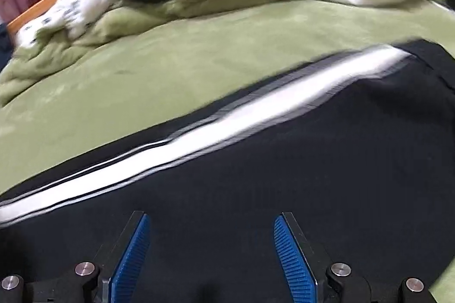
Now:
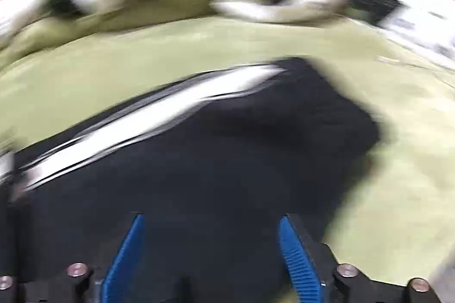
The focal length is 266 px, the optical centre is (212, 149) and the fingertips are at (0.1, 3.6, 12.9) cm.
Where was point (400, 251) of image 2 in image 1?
out of view
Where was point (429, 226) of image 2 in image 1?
out of view
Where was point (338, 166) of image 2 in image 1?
out of view
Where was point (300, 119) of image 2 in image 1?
[444, 98]
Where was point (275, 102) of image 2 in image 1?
[417, 82]
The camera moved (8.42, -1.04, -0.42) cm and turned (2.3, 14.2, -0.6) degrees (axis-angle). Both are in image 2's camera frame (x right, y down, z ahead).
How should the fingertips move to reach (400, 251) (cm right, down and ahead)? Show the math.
In image 1: out of view, so can't triangulate
Depth: about 16.3 cm
Right of the camera: about 15.1 cm
Down from the camera: about 8.2 cm
Offset = (right, down, depth) - fingertips = (15.1, 8.2, 16.3) - (0.1, 3.6, 12.9) = (15.0, 4.6, 3.4) cm
Is that point where the fingertips would close? no
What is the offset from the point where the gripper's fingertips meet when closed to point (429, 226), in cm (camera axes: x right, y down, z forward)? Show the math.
In image 1: out of view, so can't triangulate
Depth: about 17.0 cm
Right of the camera: about 19.3 cm
Down from the camera: about 6.8 cm
Offset = (right, down, depth) - fingertips = (19.3, 6.8, 17.0) - (0.1, 3.6, 12.9) = (19.2, 3.2, 4.1) cm
Is that point where the fingertips would close? no
